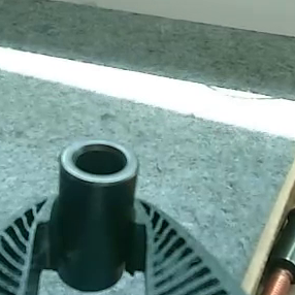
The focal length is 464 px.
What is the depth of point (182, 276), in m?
0.096
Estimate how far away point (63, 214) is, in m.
0.116
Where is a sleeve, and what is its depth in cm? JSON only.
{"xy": [97, 183], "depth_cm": 10.8}
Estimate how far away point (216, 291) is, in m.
0.090
